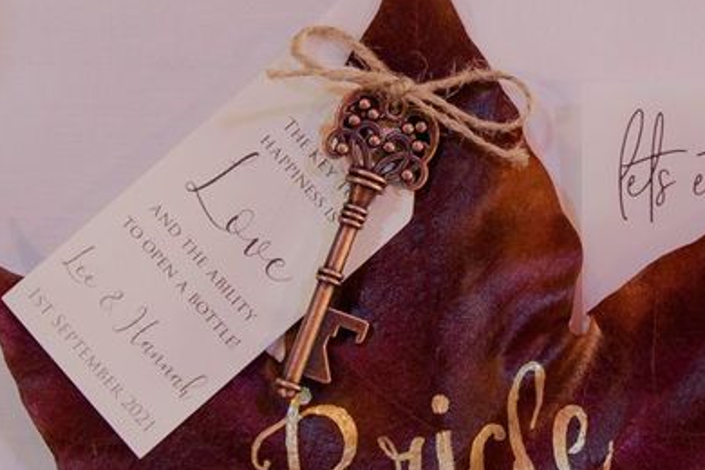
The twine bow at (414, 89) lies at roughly 52.6 centimeters from the camera.
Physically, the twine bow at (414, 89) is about 5.7 centimeters in length.
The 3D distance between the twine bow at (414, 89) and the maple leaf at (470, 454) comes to 8.4 centimeters.
